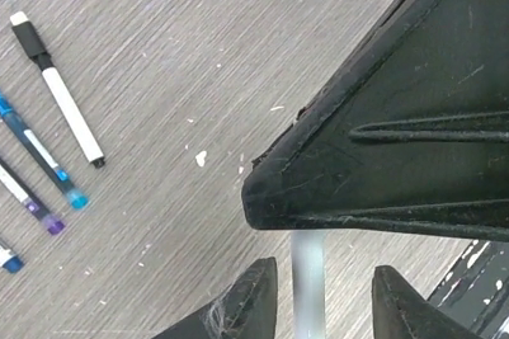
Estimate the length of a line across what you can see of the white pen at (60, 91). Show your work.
Real size ≈ 11.0 cm
Edges: (15, 14), (102, 164)
Size in pixels = √((102 − 15)² + (164 − 14)²) = 173 px
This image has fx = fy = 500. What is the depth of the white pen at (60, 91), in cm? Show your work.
Depth = focal length × real size / size in pixels = 500 × 11.0 / 173 = 31.8 cm
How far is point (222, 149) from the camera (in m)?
0.350
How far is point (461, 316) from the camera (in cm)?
37.4
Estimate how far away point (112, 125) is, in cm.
33.7
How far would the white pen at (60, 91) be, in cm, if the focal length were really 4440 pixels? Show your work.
Depth = focal length × real size / size in pixels = 4440 × 11.0 / 173 = 282.3 cm
